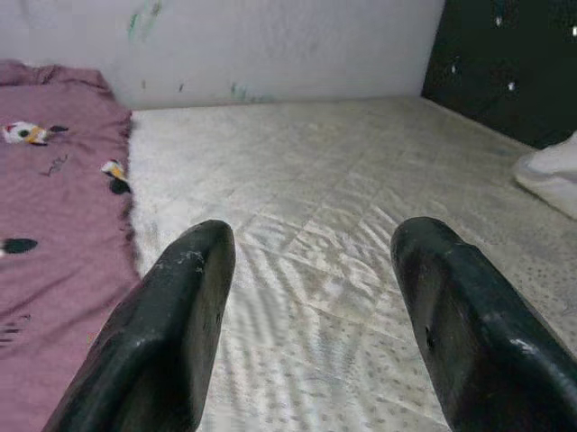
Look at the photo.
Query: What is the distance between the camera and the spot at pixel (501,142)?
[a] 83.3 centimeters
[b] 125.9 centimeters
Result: b
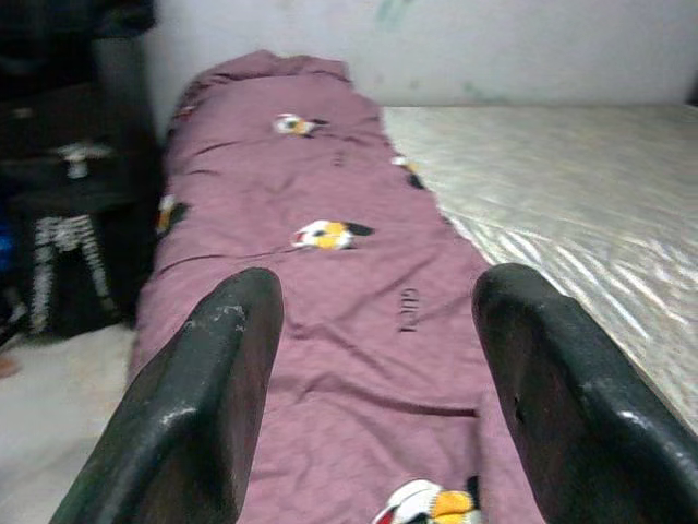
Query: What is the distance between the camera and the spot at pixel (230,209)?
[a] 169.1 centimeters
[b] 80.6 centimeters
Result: b
